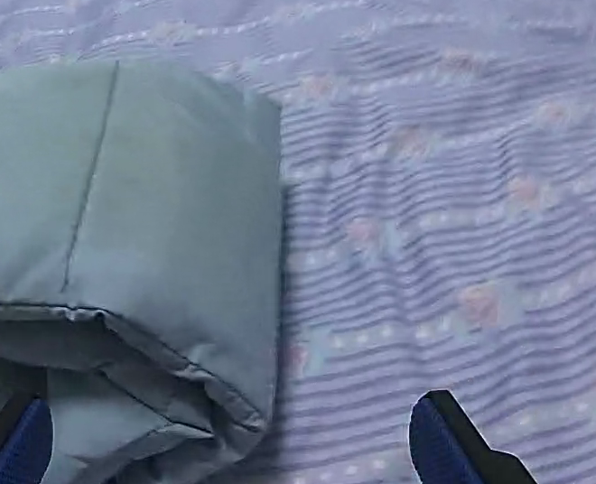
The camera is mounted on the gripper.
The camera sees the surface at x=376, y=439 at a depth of 19.7cm.
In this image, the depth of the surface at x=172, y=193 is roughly 18.1cm.
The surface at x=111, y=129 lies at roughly 18.7cm from the camera.
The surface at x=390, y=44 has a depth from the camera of 34.2cm.
